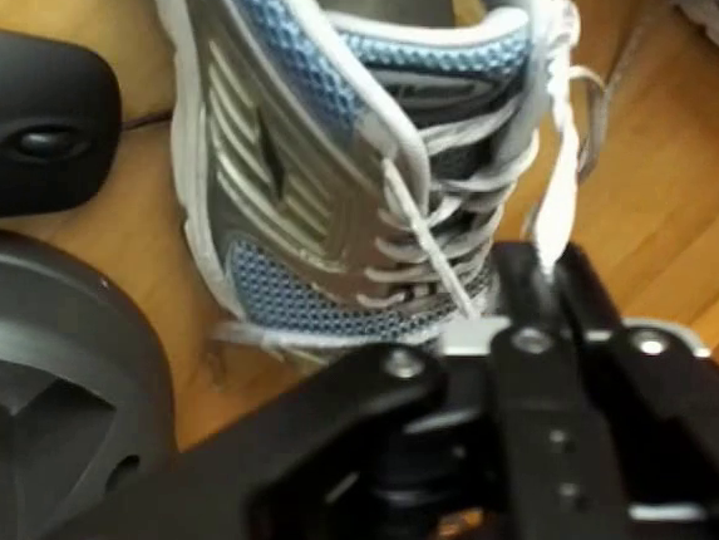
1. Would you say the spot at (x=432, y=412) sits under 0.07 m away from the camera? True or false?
false
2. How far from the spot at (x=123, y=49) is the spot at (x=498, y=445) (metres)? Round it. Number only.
0.23
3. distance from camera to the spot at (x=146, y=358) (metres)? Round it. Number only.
0.32
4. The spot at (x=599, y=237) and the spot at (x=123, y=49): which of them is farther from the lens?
spot at (x=599, y=237)
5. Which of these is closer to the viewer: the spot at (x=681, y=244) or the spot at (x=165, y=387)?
spot at (x=165, y=387)
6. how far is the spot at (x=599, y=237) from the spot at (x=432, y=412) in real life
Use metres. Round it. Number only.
0.31
